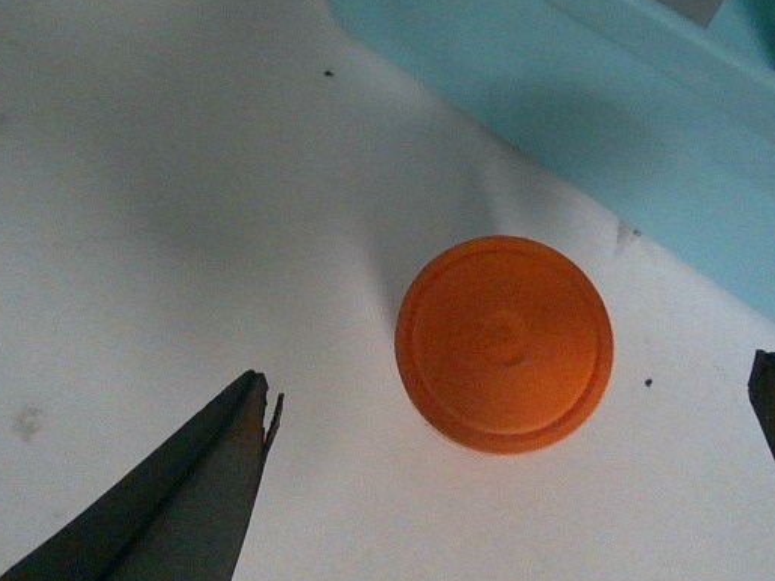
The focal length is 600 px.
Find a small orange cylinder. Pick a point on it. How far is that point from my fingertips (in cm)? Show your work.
Where the fingertips would meet: pixel (484, 376), depth ~ 10.0 cm
Small orange cylinder: pixel (504, 343), depth ~ 12.5 cm
Forward = object depth - fingertip depth = 12.5 - 10.0 = 2.5 cm
Right of the fingertips ~ 0.6 cm
Down from the fingertips ~ -0.1 cm
Distance = sqrt(forward**2 + right**2 + down**2) = sqrt(2.5**2 + 0.6**2 + (-0.1)**2) = 2.6 cm
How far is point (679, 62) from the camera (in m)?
0.133
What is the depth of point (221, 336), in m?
0.204
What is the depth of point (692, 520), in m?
0.188
